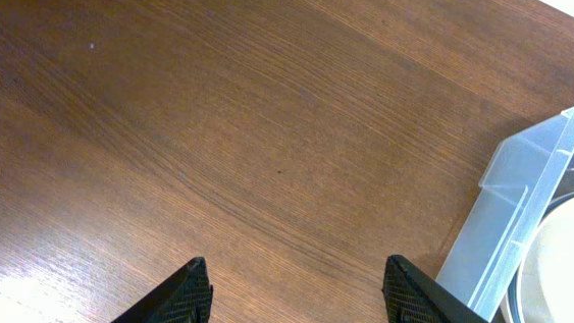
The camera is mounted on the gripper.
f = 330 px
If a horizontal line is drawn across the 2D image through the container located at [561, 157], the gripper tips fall below it.
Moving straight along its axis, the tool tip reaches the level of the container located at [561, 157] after 15.8 centimetres.
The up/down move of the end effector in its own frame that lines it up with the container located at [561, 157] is 4.0 centimetres down.
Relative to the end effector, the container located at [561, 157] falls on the right.
